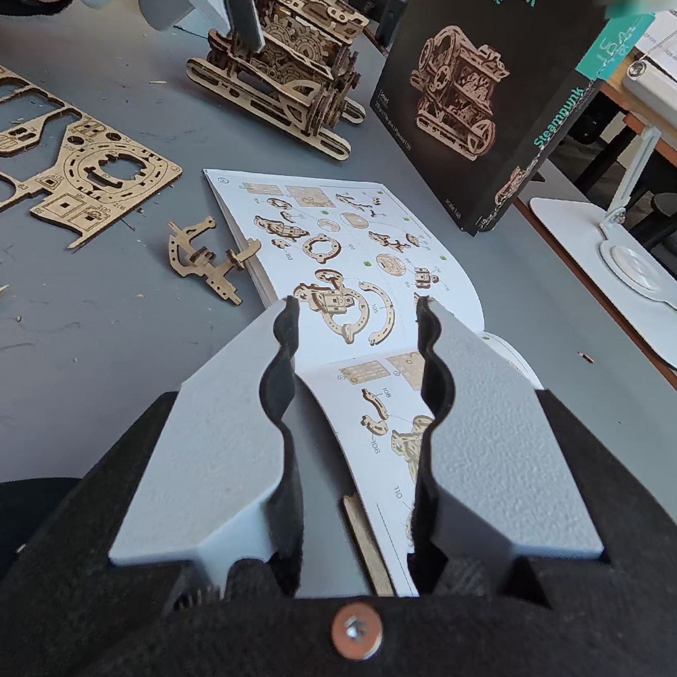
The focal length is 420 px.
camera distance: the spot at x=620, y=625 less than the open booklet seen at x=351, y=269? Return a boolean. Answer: True
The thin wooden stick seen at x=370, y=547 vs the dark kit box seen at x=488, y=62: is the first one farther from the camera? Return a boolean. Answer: False
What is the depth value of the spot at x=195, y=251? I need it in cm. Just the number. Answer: 21.3
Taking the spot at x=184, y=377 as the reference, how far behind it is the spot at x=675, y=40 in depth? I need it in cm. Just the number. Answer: 12.6
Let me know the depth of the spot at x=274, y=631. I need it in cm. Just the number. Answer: 5.1
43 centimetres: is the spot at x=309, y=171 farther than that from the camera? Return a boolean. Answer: False
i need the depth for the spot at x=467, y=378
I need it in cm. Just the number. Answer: 9.5
